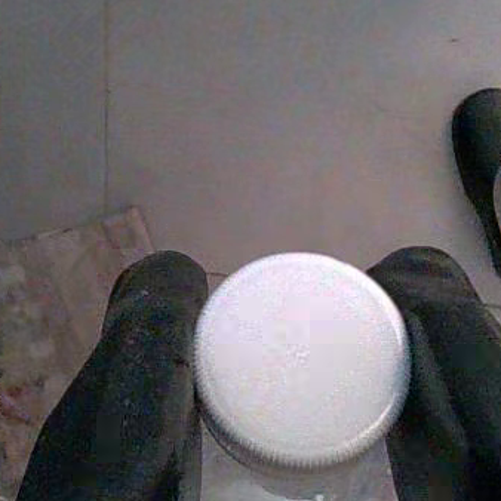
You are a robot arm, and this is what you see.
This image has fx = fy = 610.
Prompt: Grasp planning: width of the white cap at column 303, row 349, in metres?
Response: 0.026 metres

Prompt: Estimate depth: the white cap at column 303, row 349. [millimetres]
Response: 75 millimetres

